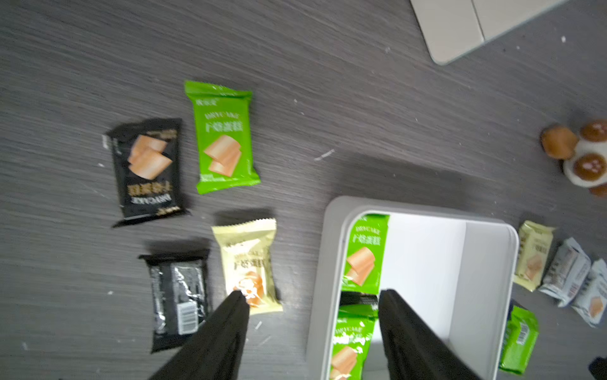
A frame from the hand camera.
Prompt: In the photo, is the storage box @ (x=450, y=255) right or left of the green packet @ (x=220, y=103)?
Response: right

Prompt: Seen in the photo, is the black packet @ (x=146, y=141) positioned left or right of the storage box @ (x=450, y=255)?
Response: left

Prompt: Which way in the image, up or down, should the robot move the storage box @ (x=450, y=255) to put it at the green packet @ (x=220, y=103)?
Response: up

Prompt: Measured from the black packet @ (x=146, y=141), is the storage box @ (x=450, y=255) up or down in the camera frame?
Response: down

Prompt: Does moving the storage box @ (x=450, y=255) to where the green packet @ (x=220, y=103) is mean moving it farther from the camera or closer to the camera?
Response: closer

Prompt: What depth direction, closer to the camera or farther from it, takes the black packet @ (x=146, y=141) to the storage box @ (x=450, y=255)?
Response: farther

